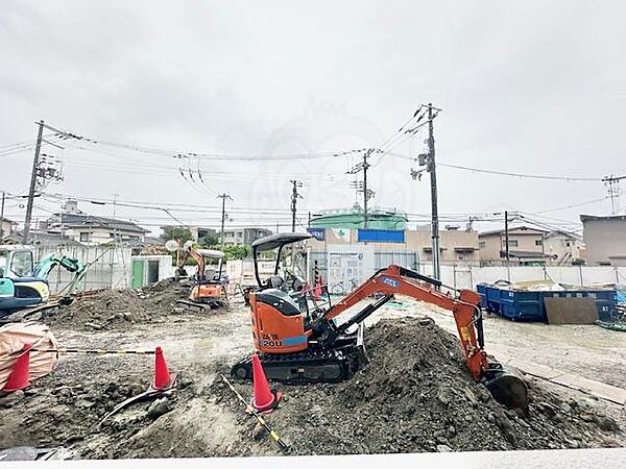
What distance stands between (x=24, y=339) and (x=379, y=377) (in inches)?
137

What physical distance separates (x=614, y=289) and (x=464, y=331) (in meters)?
7.84

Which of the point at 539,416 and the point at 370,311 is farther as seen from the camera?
the point at 370,311

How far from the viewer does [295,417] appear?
2568 mm

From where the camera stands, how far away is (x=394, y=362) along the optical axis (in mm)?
2986

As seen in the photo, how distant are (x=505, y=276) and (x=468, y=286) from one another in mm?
1262

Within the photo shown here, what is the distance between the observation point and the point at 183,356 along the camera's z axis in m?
4.63

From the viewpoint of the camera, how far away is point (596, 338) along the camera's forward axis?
19.5 feet

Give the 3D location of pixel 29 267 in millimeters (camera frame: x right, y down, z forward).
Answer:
(-6415, 744, 7559)

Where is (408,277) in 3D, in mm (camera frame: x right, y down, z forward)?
(918, 416, 3209)

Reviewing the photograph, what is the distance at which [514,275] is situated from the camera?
11891mm

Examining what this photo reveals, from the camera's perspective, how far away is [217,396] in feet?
10.2

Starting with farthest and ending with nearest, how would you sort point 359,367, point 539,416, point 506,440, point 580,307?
point 580,307 → point 359,367 → point 539,416 → point 506,440

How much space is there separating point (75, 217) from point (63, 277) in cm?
722

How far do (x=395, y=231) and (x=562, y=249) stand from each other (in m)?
24.0

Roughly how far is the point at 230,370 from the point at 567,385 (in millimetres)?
3630

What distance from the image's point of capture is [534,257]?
84.6 feet

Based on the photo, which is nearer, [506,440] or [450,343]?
[506,440]

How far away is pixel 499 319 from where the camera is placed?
25.9 feet

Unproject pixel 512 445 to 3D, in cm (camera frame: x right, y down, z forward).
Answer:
(124, 131, 207)

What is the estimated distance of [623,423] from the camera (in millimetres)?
2672

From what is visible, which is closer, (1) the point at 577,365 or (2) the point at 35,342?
(2) the point at 35,342

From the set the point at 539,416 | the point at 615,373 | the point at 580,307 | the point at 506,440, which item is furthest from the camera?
the point at 580,307
